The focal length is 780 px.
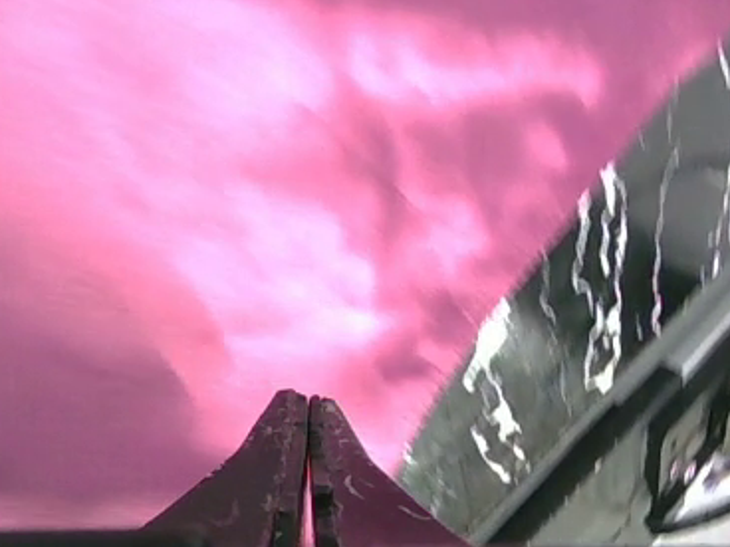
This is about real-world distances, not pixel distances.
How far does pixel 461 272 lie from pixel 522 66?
0.186 feet

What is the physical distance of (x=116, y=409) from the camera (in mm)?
154

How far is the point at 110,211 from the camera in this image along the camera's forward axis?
0.14m

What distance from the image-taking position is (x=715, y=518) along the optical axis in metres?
0.46

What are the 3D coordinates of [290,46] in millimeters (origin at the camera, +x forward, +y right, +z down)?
(152, -15, -44)

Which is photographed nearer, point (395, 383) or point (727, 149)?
point (395, 383)

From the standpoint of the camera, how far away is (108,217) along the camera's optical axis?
139mm

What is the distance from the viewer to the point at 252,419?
0.18m

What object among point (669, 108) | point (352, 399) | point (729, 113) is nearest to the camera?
point (352, 399)

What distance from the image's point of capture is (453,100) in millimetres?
190

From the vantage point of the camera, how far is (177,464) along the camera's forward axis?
0.17 metres

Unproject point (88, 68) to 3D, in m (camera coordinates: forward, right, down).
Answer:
(0.127, -0.046, -0.034)

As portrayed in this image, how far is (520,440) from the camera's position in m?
0.29

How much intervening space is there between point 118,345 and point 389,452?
0.10 metres

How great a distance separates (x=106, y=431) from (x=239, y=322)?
0.04 m

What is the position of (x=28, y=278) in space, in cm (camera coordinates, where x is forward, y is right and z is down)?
(13.1, -5.8, 0.1)

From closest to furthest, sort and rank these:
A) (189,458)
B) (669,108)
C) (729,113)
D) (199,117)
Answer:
(199,117)
(189,458)
(669,108)
(729,113)

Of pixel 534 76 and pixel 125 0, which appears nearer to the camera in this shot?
pixel 125 0

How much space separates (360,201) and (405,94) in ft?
0.09

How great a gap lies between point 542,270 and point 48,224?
0.17 meters

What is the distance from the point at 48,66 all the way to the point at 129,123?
0.056 ft

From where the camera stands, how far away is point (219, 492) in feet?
0.30

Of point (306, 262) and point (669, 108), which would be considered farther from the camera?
point (669, 108)
